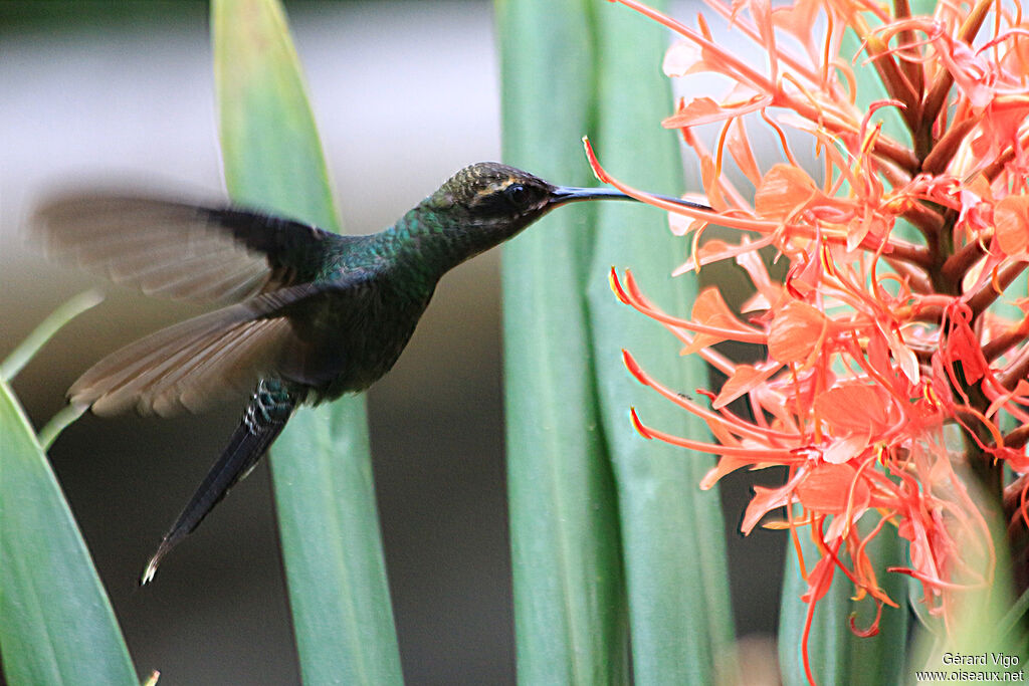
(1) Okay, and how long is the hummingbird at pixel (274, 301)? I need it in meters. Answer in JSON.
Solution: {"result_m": 0.132}
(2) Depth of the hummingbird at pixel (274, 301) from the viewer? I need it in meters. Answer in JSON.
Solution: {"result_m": 0.293}
